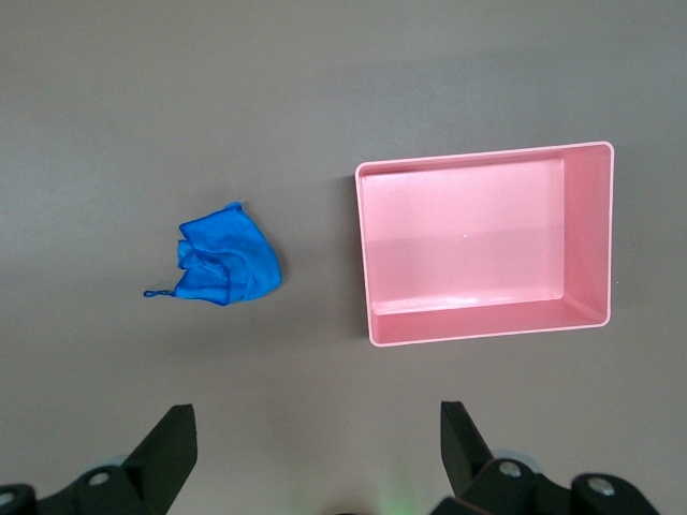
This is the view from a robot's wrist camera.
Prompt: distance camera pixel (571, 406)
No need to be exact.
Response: 68cm

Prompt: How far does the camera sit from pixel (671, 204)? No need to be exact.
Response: 62cm

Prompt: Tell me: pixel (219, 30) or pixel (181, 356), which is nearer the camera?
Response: Pixel (219, 30)

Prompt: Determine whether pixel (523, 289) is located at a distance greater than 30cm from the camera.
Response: Yes

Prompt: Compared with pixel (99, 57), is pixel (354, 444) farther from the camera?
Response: Yes

